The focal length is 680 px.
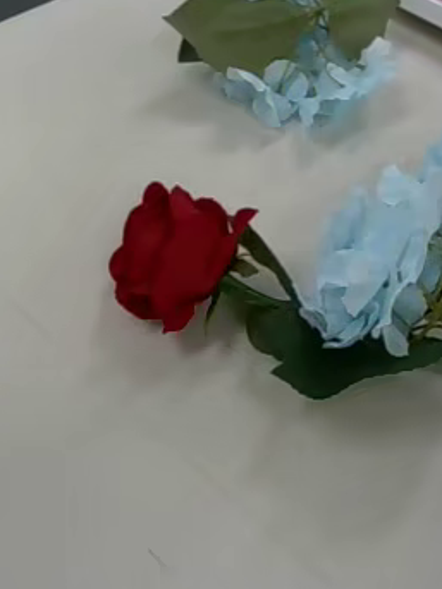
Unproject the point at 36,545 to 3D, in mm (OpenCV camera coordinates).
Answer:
(-87, 119, 327)

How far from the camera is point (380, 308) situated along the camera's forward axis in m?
0.34

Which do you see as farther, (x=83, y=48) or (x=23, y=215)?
(x=83, y=48)

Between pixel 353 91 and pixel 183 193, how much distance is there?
0.23m

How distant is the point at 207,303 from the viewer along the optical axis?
16.76 inches

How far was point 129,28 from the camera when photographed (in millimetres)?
593

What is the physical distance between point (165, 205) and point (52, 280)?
0.306 ft

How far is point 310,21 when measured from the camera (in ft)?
1.73

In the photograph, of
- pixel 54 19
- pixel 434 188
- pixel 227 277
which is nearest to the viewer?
pixel 434 188

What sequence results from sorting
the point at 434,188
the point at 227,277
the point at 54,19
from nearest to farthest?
the point at 434,188, the point at 227,277, the point at 54,19

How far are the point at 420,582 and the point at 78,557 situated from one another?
0.17 m

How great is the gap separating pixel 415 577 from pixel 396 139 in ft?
1.12

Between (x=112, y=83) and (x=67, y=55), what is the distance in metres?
0.05

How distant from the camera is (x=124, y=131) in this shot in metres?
0.51

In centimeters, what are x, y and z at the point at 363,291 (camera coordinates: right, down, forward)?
(7.1, -0.2, 33.9)

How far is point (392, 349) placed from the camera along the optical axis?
0.35m

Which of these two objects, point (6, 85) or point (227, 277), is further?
point (6, 85)

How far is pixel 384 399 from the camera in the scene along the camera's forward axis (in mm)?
405

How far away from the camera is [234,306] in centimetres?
42.5

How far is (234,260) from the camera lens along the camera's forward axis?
1.290 feet

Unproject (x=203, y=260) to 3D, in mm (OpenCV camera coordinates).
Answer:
(-10, -20, 377)

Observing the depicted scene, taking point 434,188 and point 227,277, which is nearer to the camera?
point 434,188

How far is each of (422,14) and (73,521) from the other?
1.835 ft
